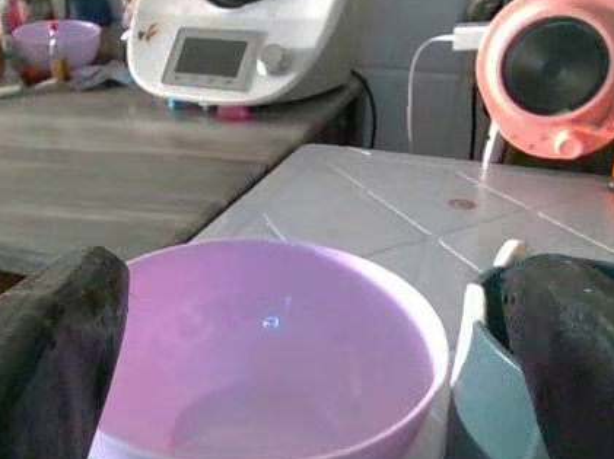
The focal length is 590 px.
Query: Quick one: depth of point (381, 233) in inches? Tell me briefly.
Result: It's about 18.1 inches away.
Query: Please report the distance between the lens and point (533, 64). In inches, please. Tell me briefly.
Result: Estimated at 21.4 inches.
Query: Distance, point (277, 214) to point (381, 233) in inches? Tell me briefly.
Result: Straight line: 3.4 inches.
